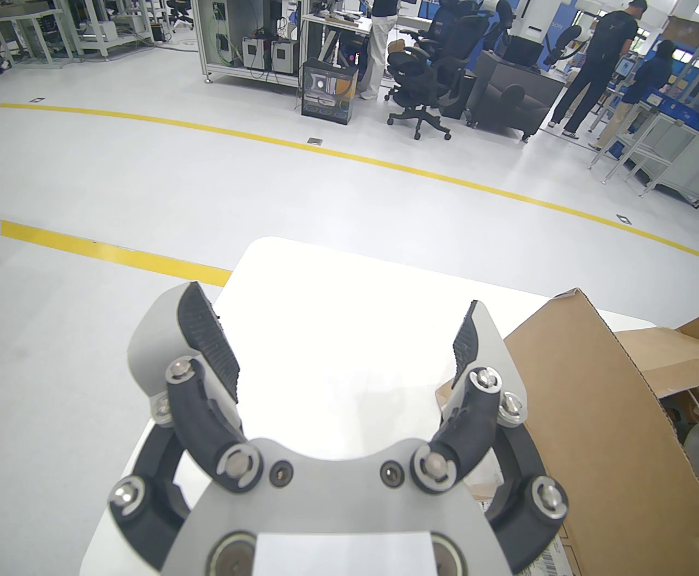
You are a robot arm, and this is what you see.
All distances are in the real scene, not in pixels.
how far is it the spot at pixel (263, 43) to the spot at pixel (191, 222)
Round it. Around 2.3 m.
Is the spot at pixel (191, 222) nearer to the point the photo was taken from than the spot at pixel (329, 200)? Yes.
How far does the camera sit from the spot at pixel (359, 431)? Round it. Around 0.4 m.
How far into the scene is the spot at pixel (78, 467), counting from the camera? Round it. Around 0.8 m.
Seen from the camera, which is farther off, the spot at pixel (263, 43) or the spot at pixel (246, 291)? The spot at pixel (263, 43).
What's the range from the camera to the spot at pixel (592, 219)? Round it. Around 2.1 m.
